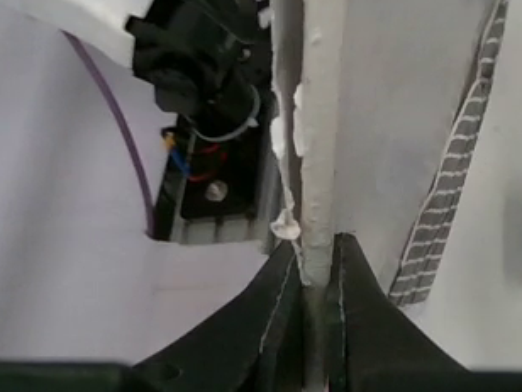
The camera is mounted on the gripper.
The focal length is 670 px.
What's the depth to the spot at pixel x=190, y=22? roughly 486 millimetres
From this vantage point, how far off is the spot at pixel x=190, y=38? roughly 482 millimetres
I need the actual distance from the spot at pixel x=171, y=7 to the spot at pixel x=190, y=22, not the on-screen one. roughly 17 millimetres
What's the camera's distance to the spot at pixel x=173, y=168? roughly 605 millimetres
